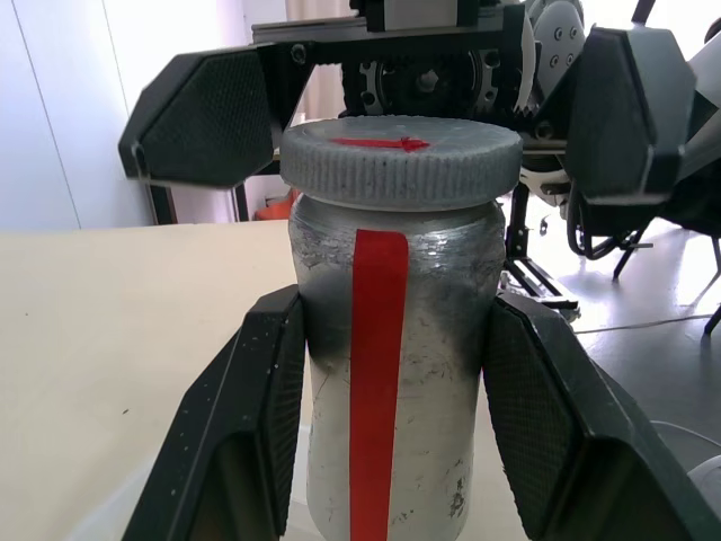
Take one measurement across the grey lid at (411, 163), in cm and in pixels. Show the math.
True size ≈ 4.2 cm
Edges: (281, 163), (519, 163)
Size in pixels = 519 − 281 = 238 px
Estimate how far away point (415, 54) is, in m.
0.116
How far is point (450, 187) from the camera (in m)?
0.070
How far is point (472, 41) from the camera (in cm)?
11.3
